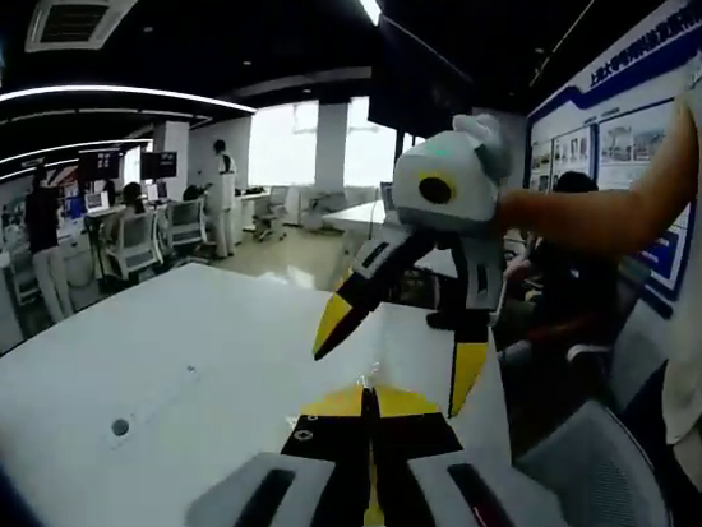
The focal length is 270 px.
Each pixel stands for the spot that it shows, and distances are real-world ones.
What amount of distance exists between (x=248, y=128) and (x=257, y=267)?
12.359 ft

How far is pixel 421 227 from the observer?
0.666 feet

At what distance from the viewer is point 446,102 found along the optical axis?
2.648ft

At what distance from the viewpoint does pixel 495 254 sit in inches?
6.82

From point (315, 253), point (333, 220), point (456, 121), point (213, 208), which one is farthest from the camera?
point (315, 253)

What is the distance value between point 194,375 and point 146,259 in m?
2.290

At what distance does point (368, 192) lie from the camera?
4.695 m

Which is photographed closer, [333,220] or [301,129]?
[333,220]

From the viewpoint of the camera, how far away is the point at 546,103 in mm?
2468

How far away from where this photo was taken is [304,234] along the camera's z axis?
4982 mm

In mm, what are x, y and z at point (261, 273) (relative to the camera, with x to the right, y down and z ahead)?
(-1051, 119, 3027)

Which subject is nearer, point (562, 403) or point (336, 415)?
point (336, 415)

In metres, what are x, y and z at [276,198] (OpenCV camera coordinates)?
(-1.333, -1.144, 4.564)

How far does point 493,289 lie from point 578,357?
1004 millimetres

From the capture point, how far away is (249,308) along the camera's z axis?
731 mm

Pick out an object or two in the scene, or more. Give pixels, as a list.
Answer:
- white table (147, 363)

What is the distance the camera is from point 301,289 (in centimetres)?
87.0

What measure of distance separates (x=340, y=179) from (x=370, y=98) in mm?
4453
